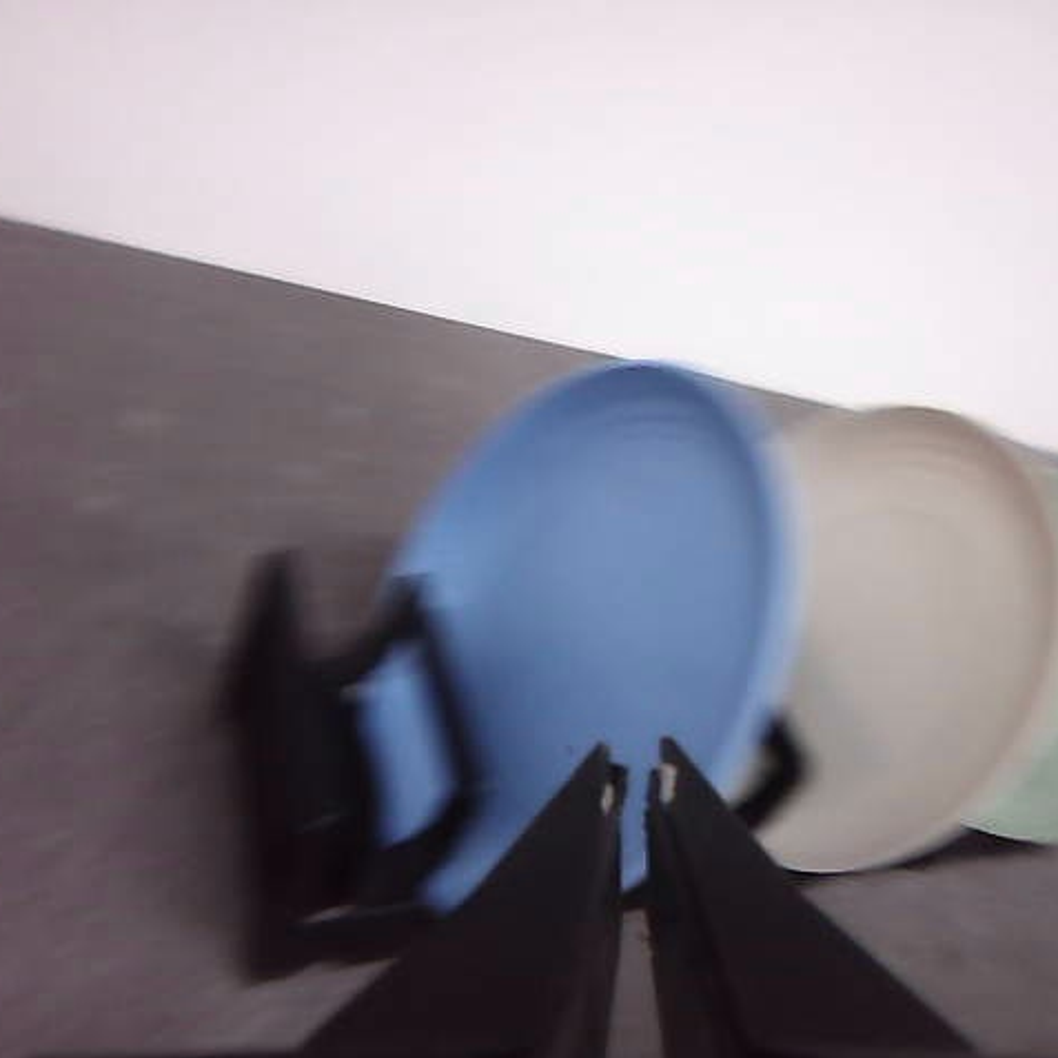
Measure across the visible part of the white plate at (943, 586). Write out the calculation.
Physical span ≈ 18.3 cm
Edge pixels: (913, 852), (938, 411)
Span in pixels = √((938 − 913)² + (852 − 411)²) = 442 px
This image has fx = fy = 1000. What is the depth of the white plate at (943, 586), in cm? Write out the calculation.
Distance from the camera = focal length × physical span / span in pixels = 1000 × 18.3 / 442 = 41.4 cm
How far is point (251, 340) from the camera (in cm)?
62.0
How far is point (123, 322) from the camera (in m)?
0.579
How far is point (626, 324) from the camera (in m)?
0.813
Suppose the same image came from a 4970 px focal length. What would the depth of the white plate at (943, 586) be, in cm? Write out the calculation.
Distance from the camera = focal length × physical span / span in pixels = 4970 × 18.3 / 442 = 205.8 cm
